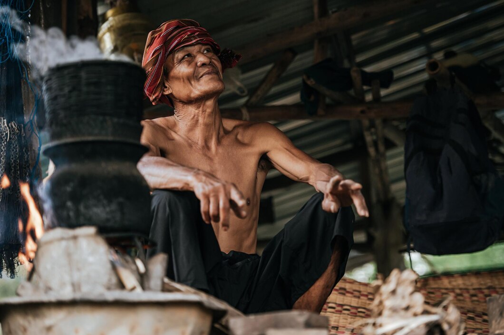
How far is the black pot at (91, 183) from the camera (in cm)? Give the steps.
Edge pixels: (44, 189), (149, 189)
Real span ≈ 33.3 cm
Span in the image = 149 - 44 = 105 px
Focal length ≈ 720 px
Depth = focal length · real span / span in the image = 720 · 33.3 / 105 = 228.3 cm
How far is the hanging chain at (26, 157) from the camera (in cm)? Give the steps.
Edge pixels: (25, 126), (25, 182)
Real span ≈ 31.1 cm
Span in the image = 182 - 126 = 56 px
Depth = focal length · real span / span in the image = 720 · 31.1 / 56 = 399.9 cm
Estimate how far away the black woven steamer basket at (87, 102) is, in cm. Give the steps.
Edge pixels: (43, 102), (142, 102)
Real span ≈ 32.0 cm
Span in the image = 142 - 43 = 99 px
Depth = focal length · real span / span in the image = 720 · 32.0 / 99 = 232.7 cm
